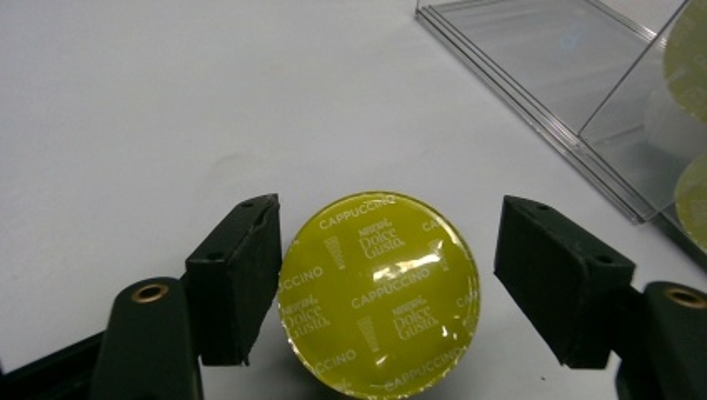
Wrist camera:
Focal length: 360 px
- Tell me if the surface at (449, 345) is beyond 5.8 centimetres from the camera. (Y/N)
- Y
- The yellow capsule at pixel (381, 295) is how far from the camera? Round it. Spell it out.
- nine centimetres
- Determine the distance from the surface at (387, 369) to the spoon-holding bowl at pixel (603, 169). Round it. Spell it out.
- not in the image
